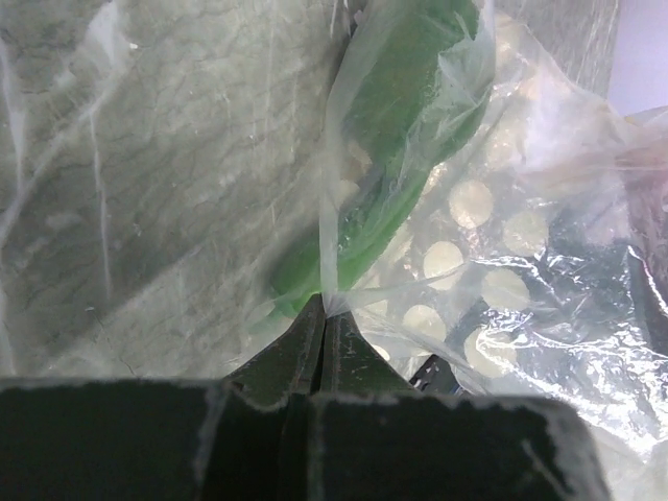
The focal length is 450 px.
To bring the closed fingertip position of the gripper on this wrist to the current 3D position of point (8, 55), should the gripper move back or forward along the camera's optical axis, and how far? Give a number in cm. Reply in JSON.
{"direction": "back", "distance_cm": 3.1}

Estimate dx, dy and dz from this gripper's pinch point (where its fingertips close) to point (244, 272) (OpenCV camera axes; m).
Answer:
(-0.037, -0.009, 0.047)

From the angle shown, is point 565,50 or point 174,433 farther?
point 565,50

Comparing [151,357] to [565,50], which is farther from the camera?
[565,50]

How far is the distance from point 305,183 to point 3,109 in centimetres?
11.8

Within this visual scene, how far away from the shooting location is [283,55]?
0.185 meters

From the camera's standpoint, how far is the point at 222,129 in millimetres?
171

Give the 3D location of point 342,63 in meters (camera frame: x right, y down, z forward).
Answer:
(0.004, -0.088, 0.213)

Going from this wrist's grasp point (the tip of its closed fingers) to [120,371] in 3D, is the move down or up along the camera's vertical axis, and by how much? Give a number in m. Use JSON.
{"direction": "down", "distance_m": 0.025}

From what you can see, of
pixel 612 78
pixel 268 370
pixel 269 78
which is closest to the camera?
pixel 268 370

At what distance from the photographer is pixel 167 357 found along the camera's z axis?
0.175 meters

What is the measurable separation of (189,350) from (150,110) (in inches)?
3.63

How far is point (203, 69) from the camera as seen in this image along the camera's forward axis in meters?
0.160

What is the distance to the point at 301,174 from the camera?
0.208 meters

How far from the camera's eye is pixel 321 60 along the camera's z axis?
202 millimetres

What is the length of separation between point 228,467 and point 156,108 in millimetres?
139

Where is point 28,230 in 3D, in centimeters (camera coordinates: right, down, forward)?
(-8.7, -0.6, 13.0)

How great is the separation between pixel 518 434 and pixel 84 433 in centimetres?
3.1

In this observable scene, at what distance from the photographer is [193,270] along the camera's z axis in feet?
0.577

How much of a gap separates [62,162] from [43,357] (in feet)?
0.198

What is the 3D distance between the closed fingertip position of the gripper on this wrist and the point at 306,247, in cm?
7.5

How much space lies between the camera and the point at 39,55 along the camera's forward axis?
123 mm

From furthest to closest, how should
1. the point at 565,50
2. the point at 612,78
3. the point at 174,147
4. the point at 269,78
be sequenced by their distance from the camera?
the point at 612,78
the point at 565,50
the point at 269,78
the point at 174,147

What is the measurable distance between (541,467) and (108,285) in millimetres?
151

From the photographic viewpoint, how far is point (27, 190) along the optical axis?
12.8cm

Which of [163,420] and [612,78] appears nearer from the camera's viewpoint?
[163,420]

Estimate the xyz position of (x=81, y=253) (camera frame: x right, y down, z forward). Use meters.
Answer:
(-0.079, 0.001, 0.143)
